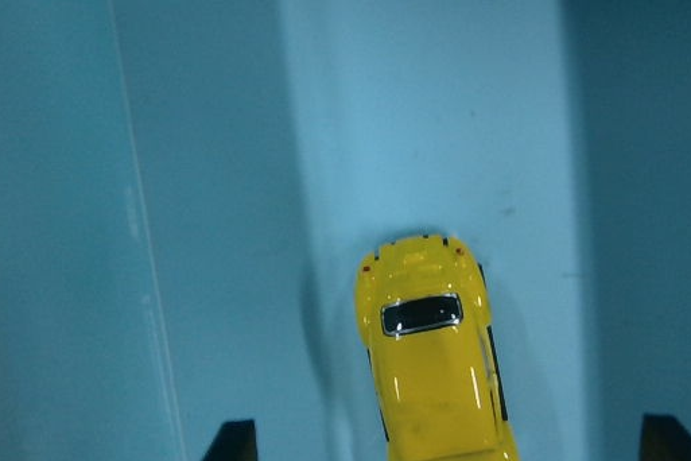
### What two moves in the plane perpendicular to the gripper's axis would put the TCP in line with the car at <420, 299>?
5mm to the left / 23mm up.

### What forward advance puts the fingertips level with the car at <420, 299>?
Roughly 49mm.

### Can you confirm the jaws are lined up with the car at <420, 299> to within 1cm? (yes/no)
No.

